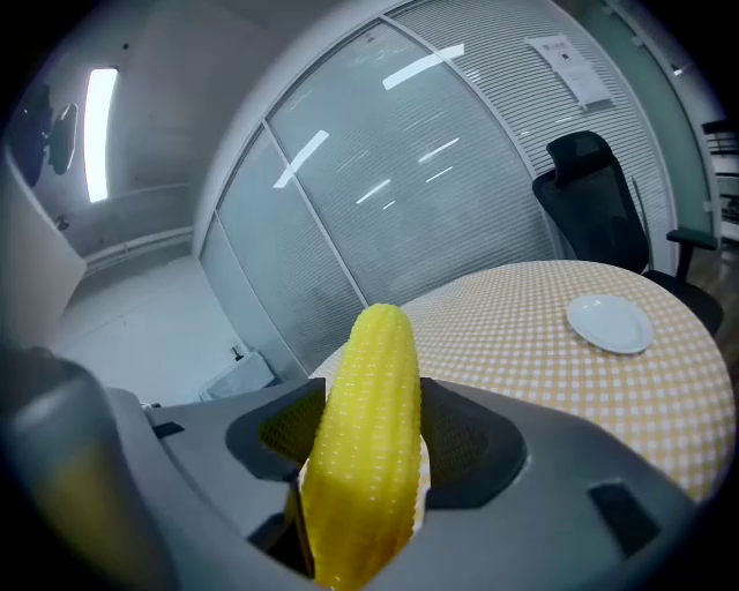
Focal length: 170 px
[INFO] corn cob position in the image: (366,439)
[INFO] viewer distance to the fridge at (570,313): No fridge in view.
[INFO] viewer distance to pixel (515,287): 42.1 cm.
